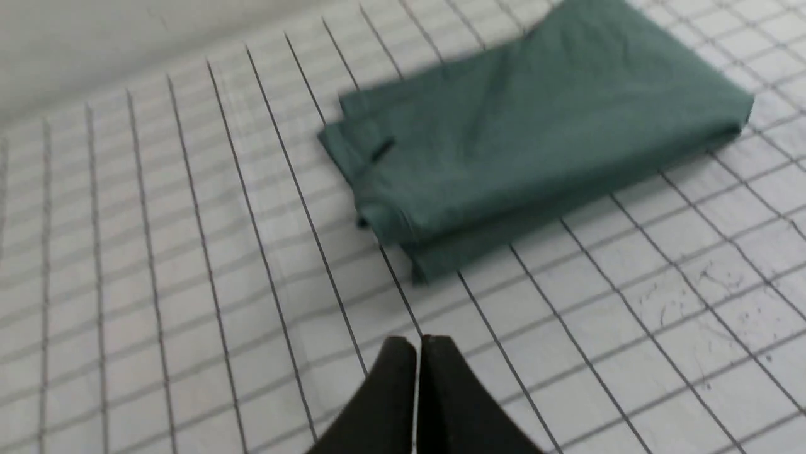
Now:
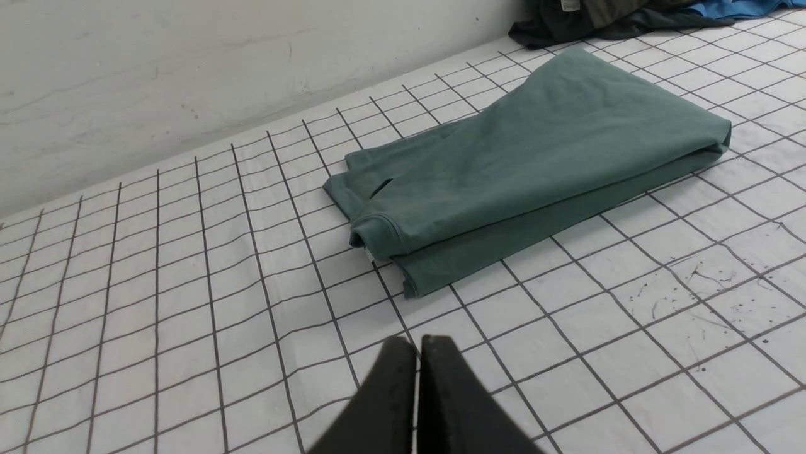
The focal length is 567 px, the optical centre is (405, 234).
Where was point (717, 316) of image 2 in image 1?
[723, 326]
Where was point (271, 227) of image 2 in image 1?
[264, 184]
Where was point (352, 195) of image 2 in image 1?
[351, 151]
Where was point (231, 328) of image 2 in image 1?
[235, 310]
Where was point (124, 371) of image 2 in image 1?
[130, 355]
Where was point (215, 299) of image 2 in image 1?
[214, 272]
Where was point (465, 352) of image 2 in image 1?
[472, 353]
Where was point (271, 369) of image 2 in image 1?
[282, 362]
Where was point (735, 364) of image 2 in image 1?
[739, 383]
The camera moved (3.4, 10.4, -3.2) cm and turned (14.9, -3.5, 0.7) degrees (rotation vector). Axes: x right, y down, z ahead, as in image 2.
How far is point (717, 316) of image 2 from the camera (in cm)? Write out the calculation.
In image 1: (723, 326)
Lens distortion: small
Without the rotation = (723, 326) rotated by (-14.9, 3.5, -0.7) degrees = (802, 490)
Parallax in y = 490 − 316 = 174 px
Pixels from centre = 490 − 234 = 256 px
Depth = (focal length × move down − pixels from centre × move ahead) / parallax = (567 × 10.4 − 256 × (-3.2)) / 174 = (5896.8 − (-819.2)) / 174 = 6716 / 174 = 38.6 cm
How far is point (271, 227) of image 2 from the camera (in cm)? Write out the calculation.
In image 1: (264, 184)
Lens distortion: small
Without the rotation = (264, 184) rotated by (-14.9, 3.5, -0.7) degrees = (299, 334)
Parallax in y = 334 − 227 = 107 px
Pixels from centre = 334 − 234 = 100 px
Depth = (focal length × move down − pixels from centre × move ahead) / parallax = (567 × 10.4 − 100 × (-3.2)) / 107 = (5896.8 − (-320)) / 107 = 6216.8 / 107 = 58.1 cm
